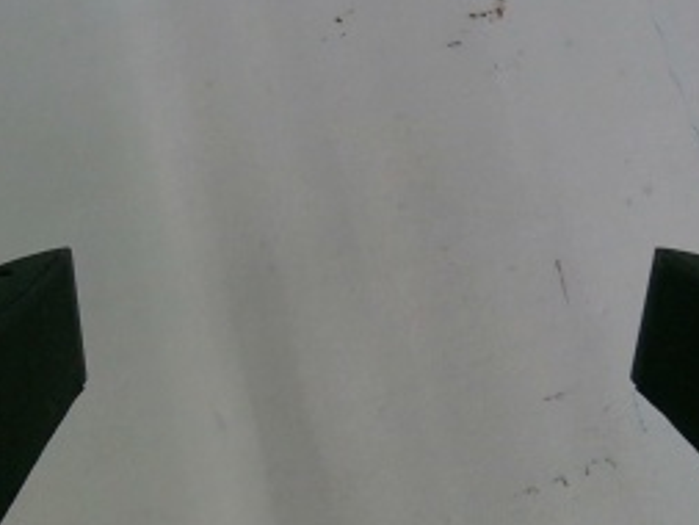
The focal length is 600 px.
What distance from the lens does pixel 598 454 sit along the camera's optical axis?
21.2cm

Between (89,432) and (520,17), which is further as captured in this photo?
(520,17)

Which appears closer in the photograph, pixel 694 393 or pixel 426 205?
pixel 694 393

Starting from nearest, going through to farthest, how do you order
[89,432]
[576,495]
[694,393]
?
[694,393], [89,432], [576,495]

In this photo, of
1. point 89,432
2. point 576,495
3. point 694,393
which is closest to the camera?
point 694,393

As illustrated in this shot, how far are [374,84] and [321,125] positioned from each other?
0.077 feet

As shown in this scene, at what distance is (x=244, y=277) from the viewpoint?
19.7 centimetres

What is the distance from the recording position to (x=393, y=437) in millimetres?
202

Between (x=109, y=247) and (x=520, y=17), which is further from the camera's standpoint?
(x=520, y=17)

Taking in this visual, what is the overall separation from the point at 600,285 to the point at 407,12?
0.116 metres

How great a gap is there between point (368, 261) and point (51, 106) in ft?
0.385

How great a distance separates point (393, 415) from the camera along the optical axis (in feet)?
0.664

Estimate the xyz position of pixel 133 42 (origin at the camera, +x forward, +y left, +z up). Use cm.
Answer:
(19.4, 7.3, 7.4)

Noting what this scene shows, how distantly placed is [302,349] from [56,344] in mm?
118

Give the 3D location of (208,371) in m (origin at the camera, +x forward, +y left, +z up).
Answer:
(0.194, 0.046, -0.035)

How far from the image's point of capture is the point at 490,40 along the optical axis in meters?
0.212

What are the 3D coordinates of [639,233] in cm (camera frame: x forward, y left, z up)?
(21.7, -10.1, 1.0)

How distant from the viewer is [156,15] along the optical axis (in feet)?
0.640

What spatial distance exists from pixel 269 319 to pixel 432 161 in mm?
77

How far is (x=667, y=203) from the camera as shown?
219mm

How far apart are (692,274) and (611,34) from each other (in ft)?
0.526

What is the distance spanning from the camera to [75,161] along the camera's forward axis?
190mm

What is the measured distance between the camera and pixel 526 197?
0.212m
